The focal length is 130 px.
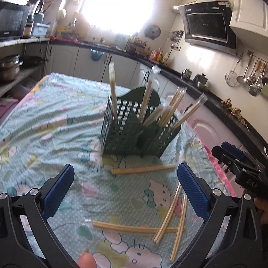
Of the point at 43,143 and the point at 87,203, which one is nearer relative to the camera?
the point at 87,203

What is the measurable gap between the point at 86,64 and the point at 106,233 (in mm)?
1729

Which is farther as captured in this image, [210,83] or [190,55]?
[190,55]

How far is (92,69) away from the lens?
1.471 metres

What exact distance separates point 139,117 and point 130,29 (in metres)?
2.259

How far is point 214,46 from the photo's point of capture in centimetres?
94.7

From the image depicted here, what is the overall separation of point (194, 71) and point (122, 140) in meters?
1.564

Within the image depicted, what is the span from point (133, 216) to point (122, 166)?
0.123 m

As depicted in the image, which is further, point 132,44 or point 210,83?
point 132,44

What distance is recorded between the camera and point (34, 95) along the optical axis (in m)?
0.358

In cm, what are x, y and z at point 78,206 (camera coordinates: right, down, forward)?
(-9.3, 12.6, 18.0)

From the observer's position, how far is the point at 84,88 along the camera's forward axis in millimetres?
530

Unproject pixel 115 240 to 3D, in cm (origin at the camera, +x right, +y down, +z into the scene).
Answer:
(-2.6, 17.8, 15.4)

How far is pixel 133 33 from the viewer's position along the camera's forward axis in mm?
1698

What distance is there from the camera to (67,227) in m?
0.141

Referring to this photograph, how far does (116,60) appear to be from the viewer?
1.476 meters

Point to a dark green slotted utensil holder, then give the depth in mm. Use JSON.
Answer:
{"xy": [124, 132], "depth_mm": 263}

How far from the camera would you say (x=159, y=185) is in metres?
0.283

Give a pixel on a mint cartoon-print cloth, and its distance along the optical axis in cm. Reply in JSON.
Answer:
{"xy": [42, 124], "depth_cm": 27.6}
